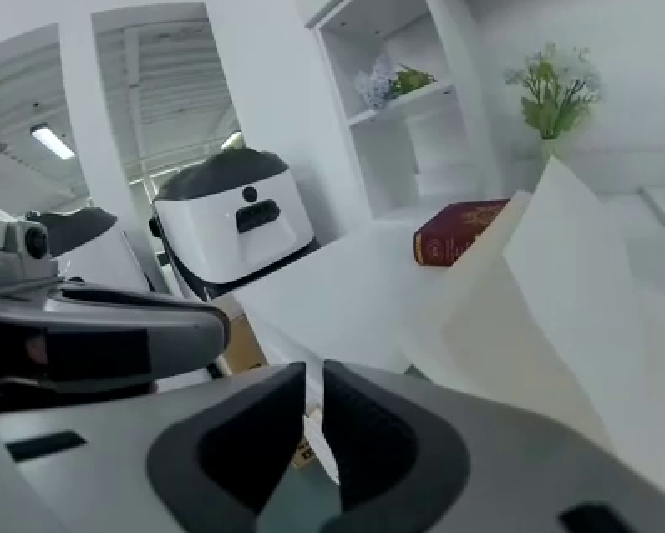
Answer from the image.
Question: How far does the spot at pixel (154,29) lie from the point of view of this shot?
Answer: Roughly 1211 mm

Question: camera to the spot at pixel (273,72) distance pls
Answer: Roughly 963 mm

Question: Roughly how much farther back than the spot at pixel (445,146) is the spot at pixel (258,159)?
Answer: Roughly 222 mm

Question: How far is the spot at pixel (154,29) to the spot at pixel (273,72)?
Answer: Roughly 1515 mm

